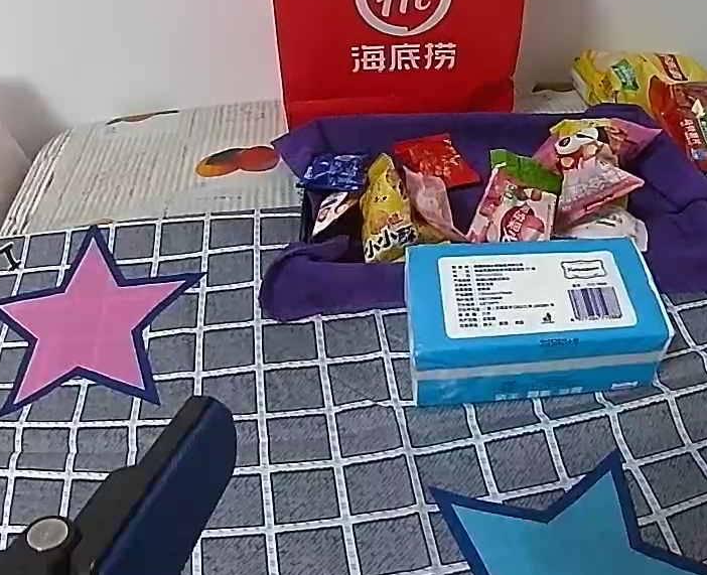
How far is the checked-cloth desk at x=302, y=499 from me, looking through this camera, in metres? Reply in plain English. -> The checked-cloth desk at x=302, y=499 sits about 0.335 m away.
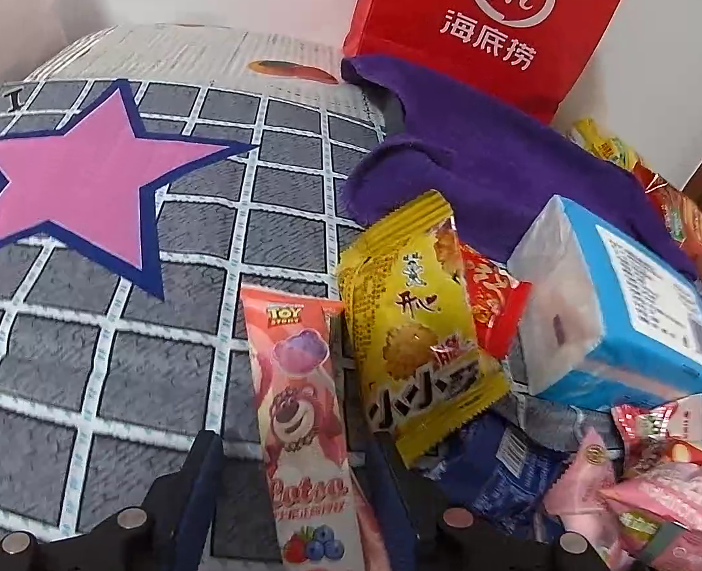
How far is the red packet at x=490, y=304 from me, looking through this camera, in metres? Reply in plain English. -> The red packet at x=490, y=304 sits about 0.167 m away.
